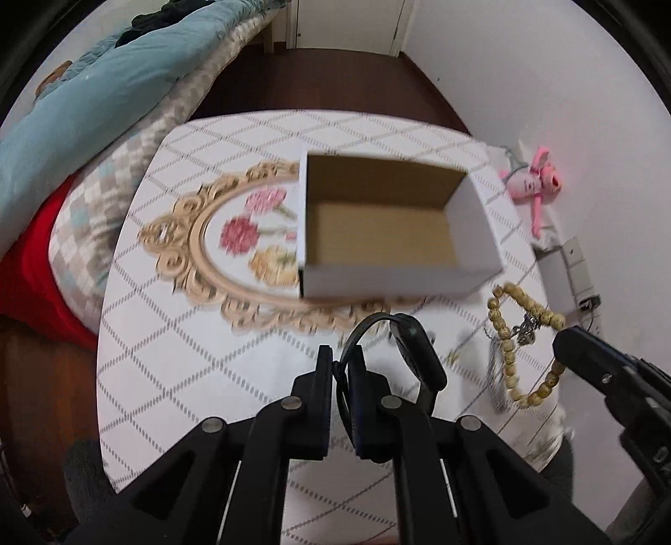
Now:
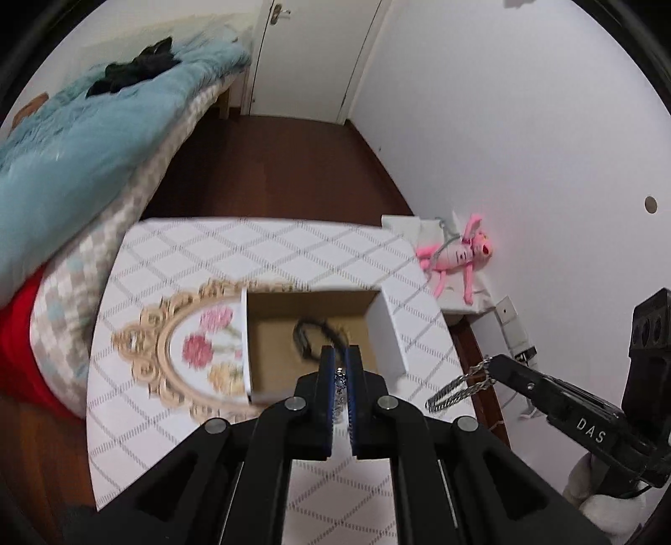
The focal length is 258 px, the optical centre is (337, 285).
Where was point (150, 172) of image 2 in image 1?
[193, 86]
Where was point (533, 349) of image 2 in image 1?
[598, 298]
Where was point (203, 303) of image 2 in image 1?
[251, 185]
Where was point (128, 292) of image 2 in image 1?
[162, 185]
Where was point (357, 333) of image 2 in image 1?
[435, 226]
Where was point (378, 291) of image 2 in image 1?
[464, 174]
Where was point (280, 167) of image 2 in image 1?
[334, 92]
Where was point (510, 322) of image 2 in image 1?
[577, 264]
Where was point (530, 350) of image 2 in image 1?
[595, 298]
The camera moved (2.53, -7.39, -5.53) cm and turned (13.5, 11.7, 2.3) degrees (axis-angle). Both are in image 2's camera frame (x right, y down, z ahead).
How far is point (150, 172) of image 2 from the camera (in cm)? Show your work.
Same point in image 1: (193, 86)
Lens distortion: too large to triangulate
Depth: about 46.3 cm
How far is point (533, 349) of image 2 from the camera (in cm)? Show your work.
Same point in image 1: (598, 298)
Lens distortion: too large to triangulate
Depth: about 62.6 cm
